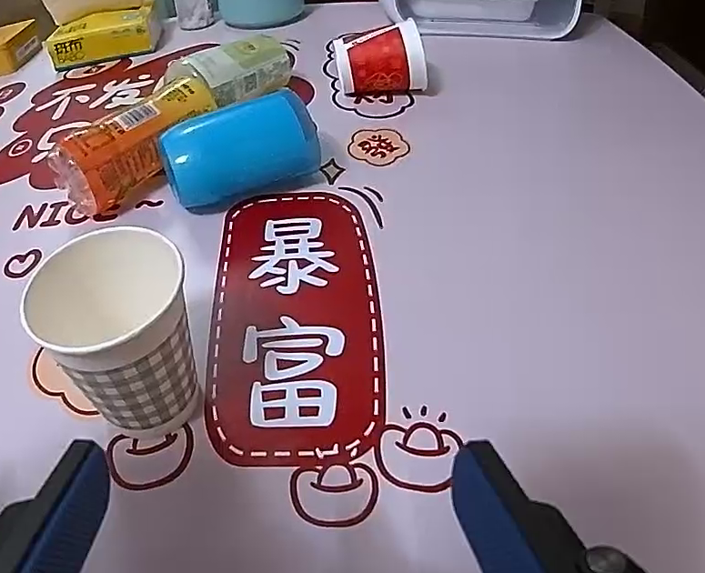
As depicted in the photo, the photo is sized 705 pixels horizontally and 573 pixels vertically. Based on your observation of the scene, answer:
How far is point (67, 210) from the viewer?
0.39m

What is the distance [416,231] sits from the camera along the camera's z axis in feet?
1.20

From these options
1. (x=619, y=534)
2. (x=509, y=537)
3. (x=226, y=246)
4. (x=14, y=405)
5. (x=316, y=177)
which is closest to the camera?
(x=509, y=537)

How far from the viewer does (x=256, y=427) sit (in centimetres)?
26.3

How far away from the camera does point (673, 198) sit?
40.2cm

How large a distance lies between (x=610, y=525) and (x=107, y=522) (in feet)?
0.77

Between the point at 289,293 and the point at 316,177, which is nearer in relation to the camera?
the point at 289,293

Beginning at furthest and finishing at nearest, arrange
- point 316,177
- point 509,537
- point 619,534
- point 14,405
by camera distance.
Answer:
point 316,177, point 14,405, point 619,534, point 509,537

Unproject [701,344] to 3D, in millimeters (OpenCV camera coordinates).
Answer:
(221, 34, 299)

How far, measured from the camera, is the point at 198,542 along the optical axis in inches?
8.67

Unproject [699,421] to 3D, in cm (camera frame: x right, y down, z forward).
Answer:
(19.8, 7.3, 26.2)

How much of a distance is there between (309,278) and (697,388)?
244 millimetres

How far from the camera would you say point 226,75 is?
432 mm

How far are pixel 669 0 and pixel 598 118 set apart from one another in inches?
112.82

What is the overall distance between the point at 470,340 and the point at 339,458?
0.10 meters

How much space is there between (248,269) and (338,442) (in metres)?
0.13

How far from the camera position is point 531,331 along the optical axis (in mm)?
307

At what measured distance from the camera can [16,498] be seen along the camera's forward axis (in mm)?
225

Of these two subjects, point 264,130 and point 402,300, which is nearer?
point 402,300

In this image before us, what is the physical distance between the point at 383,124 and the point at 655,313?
272mm

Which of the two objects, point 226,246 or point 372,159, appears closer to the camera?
point 226,246

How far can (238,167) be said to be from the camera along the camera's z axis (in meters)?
0.36

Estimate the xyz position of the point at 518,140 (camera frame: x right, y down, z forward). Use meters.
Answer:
(0.144, -0.124, 0.451)
